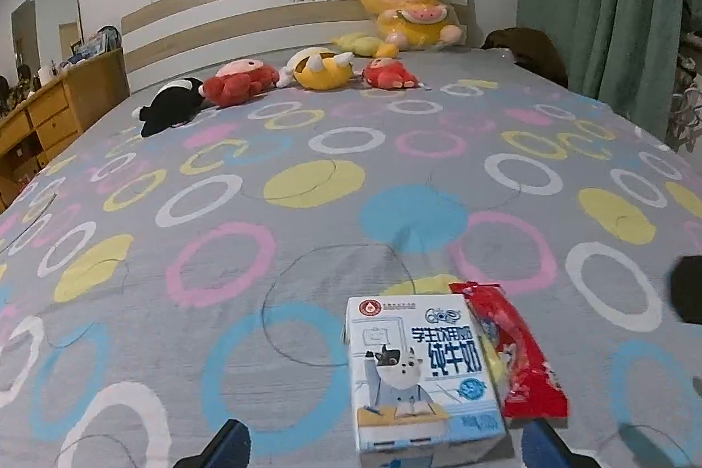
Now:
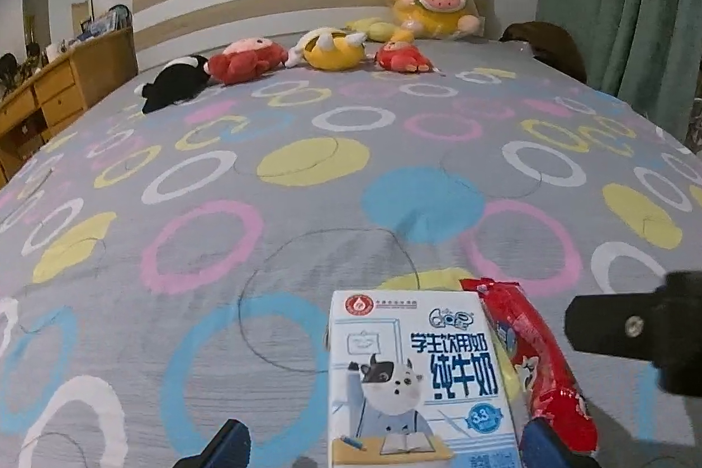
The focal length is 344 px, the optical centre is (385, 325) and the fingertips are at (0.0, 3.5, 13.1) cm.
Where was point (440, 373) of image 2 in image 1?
[435, 357]
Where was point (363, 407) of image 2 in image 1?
[378, 384]
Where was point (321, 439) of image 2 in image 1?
[341, 418]
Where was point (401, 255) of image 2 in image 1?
[398, 266]
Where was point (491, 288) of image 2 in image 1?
[475, 290]
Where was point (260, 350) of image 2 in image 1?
[284, 350]
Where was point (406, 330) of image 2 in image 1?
[408, 326]
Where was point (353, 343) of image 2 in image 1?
[368, 336]
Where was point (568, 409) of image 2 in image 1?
[540, 382]
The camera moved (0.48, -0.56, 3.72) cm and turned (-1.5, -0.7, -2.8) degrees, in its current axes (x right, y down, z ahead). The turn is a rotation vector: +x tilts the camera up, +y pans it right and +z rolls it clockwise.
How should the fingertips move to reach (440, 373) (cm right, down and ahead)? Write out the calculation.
In image 1: (435, 357)
Lens distortion: small
Corrected for the turn = (435, 357) rotated by (1.5, 0.7, 2.8) degrees = (438, 350)
Disparity in y = 350 - 373 = -23 px
Pixels from centre = 350 - 325 = 25 px
Depth = (focal length * move down - pixels from centre * move ahead) / disparity = (344 * (-0.56) - 25 * 3.72) / (-23) = (-192.64 - 93) / (-23) = -285.64 / (-23) = 12.4 cm
Right of the camera = (x - centre x) * depth / focal length = (440 - 385) * 12.4 / 344 = 2.0 cm
Down from the camera = (y - centre y) * depth / focal length = (373 - 325) * 12.4 / 344 = 1.7 cm
From the fingertips = (right, down, depth) - fingertips = (2.0, 1.7, 12.4) - (0.0, 3.5, 13.1) = (2.0, -1.8, -0.7) cm
Between the fingers? no
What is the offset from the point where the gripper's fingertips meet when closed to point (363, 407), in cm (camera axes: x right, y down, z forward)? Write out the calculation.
In image 1: (378, 384)
Lens distortion: small
Corrected for the turn = (378, 384) rotated by (1.5, 0.7, 2.8) degrees = (380, 374)
Disparity in y = 374 - 407 = -33 px
Pixels from centre = 374 - 325 = 49 px
Depth = (focal length * move down - pixels from centre * move ahead) / disparity = (344 * (-0.56) - 49 * 3.72) / (-33) = (-192.64 - 182.28) / (-33) = -374.92 / (-33) = 11.4 cm
Right of the camera = (x - centre x) * depth / focal length = (363 - 385) * 11.4 / 344 = -0.7 cm
Down from the camera = (y - centre y) * depth / focal length = (407 - 325) * 11.4 / 344 = 2.7 cm
From the fingertips = (right, down, depth) - fingertips = (-0.7, 2.7, 11.4) - (0.0, 3.5, 13.1) = (-0.7, -0.8, -1.7) cm
Between the fingers? maybe
